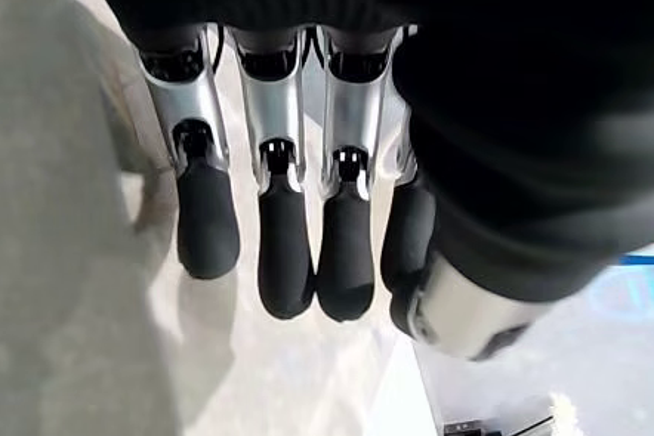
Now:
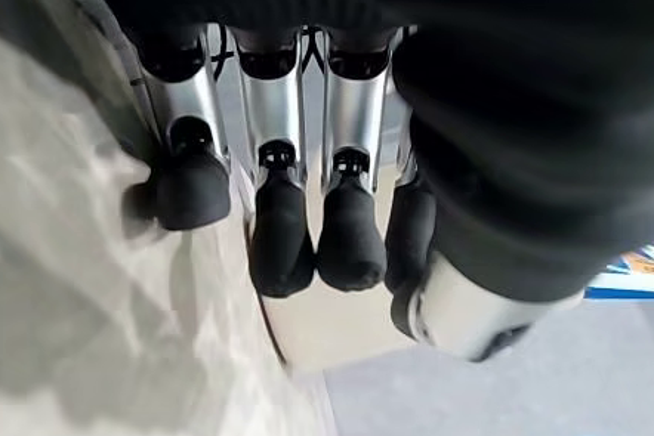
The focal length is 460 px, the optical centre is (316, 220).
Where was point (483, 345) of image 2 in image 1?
on the gripper
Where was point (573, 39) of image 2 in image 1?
on the gripper
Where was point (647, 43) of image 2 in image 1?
on the gripper
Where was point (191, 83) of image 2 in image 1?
on the gripper
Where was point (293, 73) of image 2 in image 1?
on the gripper
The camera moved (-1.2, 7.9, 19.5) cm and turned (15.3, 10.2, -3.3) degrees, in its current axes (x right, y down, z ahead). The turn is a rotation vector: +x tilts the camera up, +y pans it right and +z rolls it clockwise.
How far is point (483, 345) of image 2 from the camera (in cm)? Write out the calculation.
In image 1: it moves with the camera, so can't triangulate
Depth by eye ≈ 10.2 cm
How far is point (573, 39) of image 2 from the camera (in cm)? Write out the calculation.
In image 1: it moves with the camera, so can't triangulate
Depth by eye ≈ 4.6 cm
